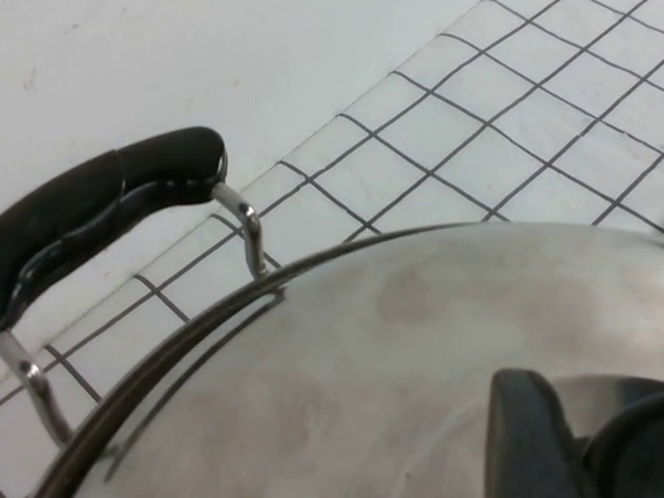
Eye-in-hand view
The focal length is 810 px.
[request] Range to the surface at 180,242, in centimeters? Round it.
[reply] The surface at 180,242 sits about 44 cm away.
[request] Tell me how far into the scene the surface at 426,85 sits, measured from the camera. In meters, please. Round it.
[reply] About 0.49 m from the camera.
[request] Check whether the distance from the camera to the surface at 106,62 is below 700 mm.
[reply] yes
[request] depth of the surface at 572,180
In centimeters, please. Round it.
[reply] Its depth is about 44 cm.
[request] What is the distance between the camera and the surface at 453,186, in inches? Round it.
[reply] The surface at 453,186 sits about 17 in away.
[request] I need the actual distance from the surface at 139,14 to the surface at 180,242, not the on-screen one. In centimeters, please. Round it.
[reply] It's about 15 cm.
